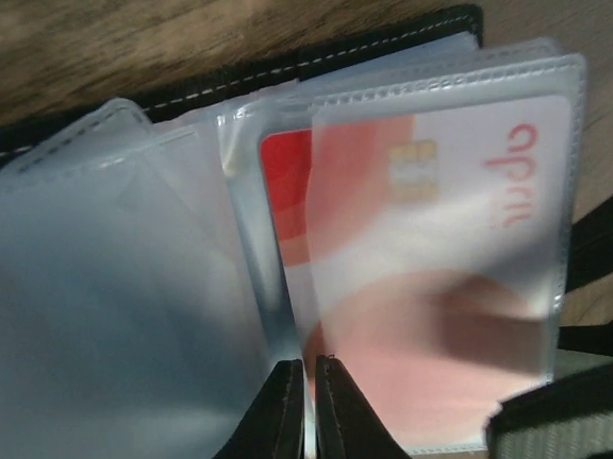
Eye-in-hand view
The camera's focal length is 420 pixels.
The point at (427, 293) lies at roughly 90 millimeters from the camera.
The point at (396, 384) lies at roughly 100 millimeters from the camera.
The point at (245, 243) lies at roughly 84 millimeters from the camera.
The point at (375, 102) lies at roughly 74 millimeters from the camera.
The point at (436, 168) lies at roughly 77 millimeters from the camera.
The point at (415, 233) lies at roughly 83 millimeters from the camera.
